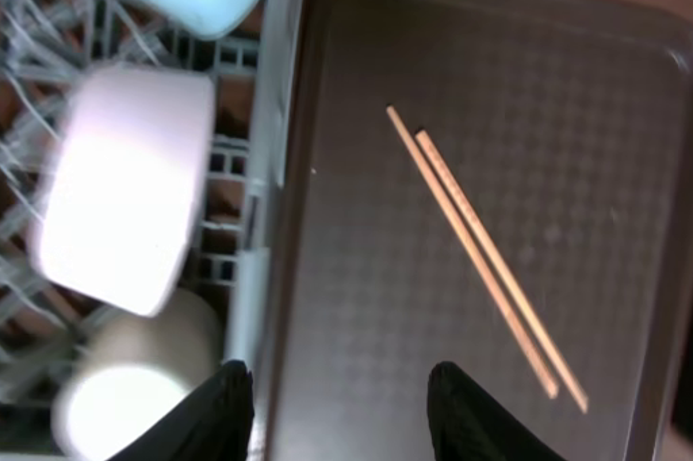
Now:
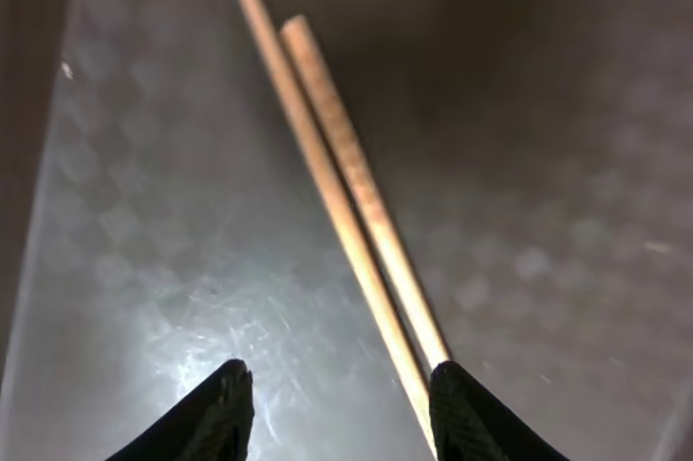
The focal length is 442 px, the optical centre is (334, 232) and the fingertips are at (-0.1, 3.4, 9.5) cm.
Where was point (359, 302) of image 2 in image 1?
[470, 266]
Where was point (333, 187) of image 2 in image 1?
[450, 208]
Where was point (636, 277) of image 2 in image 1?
[607, 233]
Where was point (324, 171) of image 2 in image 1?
[444, 200]
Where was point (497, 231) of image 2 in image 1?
[532, 217]
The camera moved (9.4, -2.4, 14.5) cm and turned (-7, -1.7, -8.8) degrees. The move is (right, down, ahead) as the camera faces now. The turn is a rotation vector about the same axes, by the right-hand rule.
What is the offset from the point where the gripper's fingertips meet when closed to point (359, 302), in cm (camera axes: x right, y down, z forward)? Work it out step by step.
In image 1: (470, 266)
Lens distortion: small
With the camera's turn undone = (470, 266) rotated by (7, 1.7, 8.8) degrees = (481, 234)
Parallax in x = 481 − 359 = 122 px
Pixels from centre = 481 − 334 = 147 px
Depth = (focal length × move right − pixels from centre × move ahead) / parallax = (442 × 9.4 − 147 × 14.5) / 122 = (4154.8 − 2131.5) / 122 = 2023.3 / 122 = 16.6 cm
Right of the camera = (x − centre x) × depth / focal length = (359 − 334) × 16.6 / 442 = 0.9 cm
Down from the camera = (y − centre y) × depth / focal length = (302 − 232) × 16.6 / 442 = 2.6 cm
Offset = (right, down, depth) − fingertips = (0.9, 2.6, 16.6) − (-0.1, 3.4, 9.5) = (1.0, -0.8, 7.1) cm
Would the fingertips close on that exact spot? no
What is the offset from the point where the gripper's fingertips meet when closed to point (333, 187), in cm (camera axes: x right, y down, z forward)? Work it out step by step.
In image 1: (450, 208)
Lens distortion: small
With the camera's turn undone = (450, 208) rotated by (7, 1.7, 8.8) degrees = (472, 173)
Parallax in x = 472 − 333 = 139 px
Pixels from centre = 472 − 334 = 138 px
Depth = (focal length × move right − pixels from centre × move ahead) / parallax = (442 × 9.4 − 138 × 14.5) / 139 = (4154.8 − 2001) / 139 = 2153.8 / 139 = 15.5 cm
Right of the camera = (x − centre x) × depth / focal length = (333 − 334) × 15.5 / 442 = 0.0 cm
Down from the camera = (y − centre y) × depth / focal length = (187 − 232) × 15.5 / 442 = -1.6 cm
Offset = (right, down, depth) − fingertips = (0.0, -1.6, 15.5) − (-0.1, 3.4, 9.5) = (0.1, -5.0, 6.0) cm
Would the fingertips close on that exact spot? no
